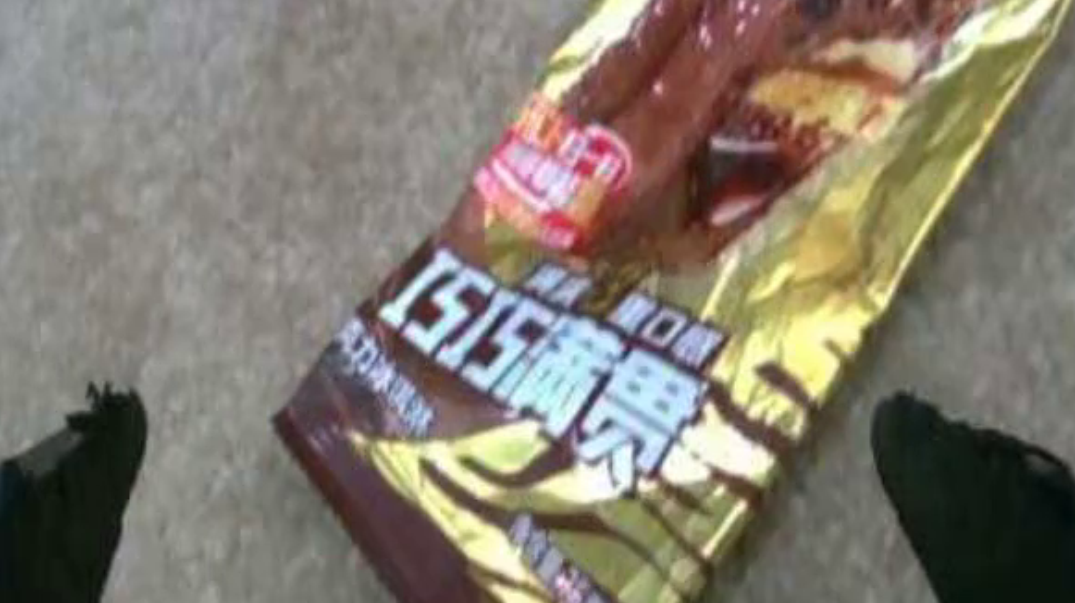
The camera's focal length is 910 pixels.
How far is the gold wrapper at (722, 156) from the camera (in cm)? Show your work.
True size ≈ 7.3 cm
Endpoints: (558, 46), (904, 278)
Size in pixels = √((904 − 558)² + (278 − 46)²) = 417 px
Depth = focal length × true size / size in pixels = 910 × 7.3 / 417 = 15.9 cm
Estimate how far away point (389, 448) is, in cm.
15.8
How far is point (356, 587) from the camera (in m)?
0.169
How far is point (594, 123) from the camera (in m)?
0.171
